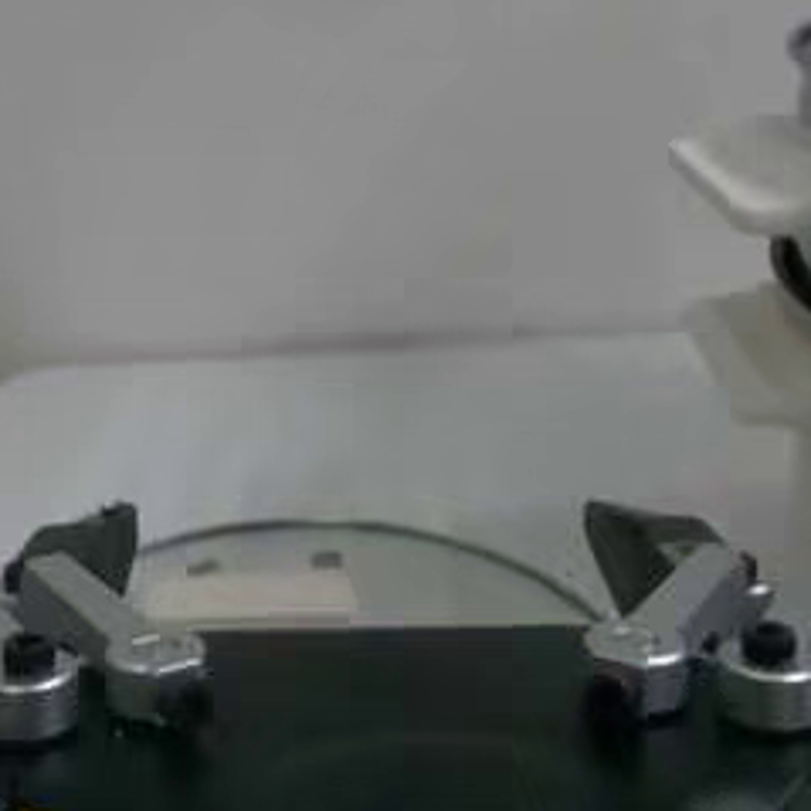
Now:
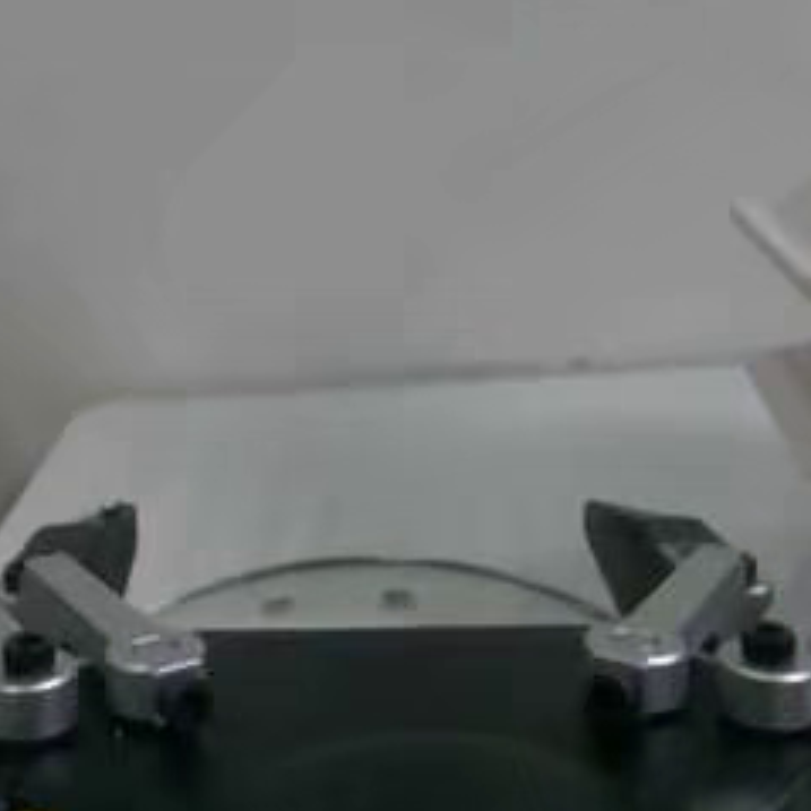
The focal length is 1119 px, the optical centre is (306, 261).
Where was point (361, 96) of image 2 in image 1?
[299, 54]
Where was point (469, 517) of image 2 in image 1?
[405, 480]
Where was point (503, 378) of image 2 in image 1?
[443, 344]
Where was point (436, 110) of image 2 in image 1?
[375, 68]
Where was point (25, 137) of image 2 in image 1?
out of view
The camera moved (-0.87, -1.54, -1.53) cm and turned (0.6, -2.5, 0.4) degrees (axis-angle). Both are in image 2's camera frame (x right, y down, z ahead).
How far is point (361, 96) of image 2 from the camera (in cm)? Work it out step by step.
Match in image 1: (299, 54)
Lens distortion: small
Without the rotation = (299, 54) rotated by (-0.6, 2.5, -0.4) degrees = (346, 66)
Disparity in y = 66 - 96 = -30 px
Pixels from centre = 66 - 261 = -195 px
Depth = (focal length * move down - pixels from centre * move ahead) / disparity = (1119 * (-1.54) - (-195) * (-1.53)) / (-30) = (-1723.26 - 298.35) / (-30) = -2021.61 / (-30) = 67.4 cm
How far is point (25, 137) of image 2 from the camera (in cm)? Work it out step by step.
Match in image 1: out of view, so can't triangulate
Depth ≈ 70.3 cm
